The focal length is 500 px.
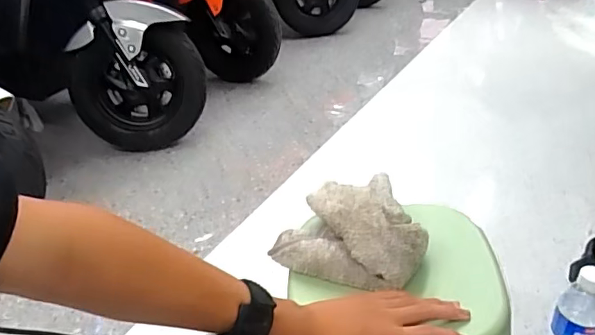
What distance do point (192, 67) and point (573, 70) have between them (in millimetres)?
1748

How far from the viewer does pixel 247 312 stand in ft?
1.463

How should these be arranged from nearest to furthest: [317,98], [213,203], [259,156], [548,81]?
[213,203], [259,156], [317,98], [548,81]

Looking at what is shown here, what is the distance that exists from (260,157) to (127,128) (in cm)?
44.6

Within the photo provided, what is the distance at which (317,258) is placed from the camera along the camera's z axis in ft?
1.978

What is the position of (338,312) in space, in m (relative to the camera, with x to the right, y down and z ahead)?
(0.043, 0.151, 0.521)

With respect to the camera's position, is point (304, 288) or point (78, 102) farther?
point (78, 102)

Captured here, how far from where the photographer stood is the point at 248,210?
1312 mm

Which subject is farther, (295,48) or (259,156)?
(295,48)

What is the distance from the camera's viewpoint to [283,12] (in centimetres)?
262.4

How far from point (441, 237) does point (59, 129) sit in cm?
171.8

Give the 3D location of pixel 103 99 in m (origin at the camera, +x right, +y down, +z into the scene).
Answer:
(-0.632, -0.220, 1.629)

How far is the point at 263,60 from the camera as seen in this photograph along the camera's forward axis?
2049 millimetres

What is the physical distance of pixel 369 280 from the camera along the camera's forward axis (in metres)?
0.587

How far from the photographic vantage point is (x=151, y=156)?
1.597 m

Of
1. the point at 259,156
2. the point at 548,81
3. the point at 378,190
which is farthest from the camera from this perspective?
the point at 548,81

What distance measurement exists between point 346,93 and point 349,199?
4.384 ft

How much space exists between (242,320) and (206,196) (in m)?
0.962

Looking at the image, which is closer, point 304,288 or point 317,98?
point 304,288

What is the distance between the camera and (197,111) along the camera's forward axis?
1.659 m

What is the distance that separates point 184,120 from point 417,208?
1.071m

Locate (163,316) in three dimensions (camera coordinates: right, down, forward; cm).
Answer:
(-11.2, 12.3, 41.6)

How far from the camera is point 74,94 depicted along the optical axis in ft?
5.381
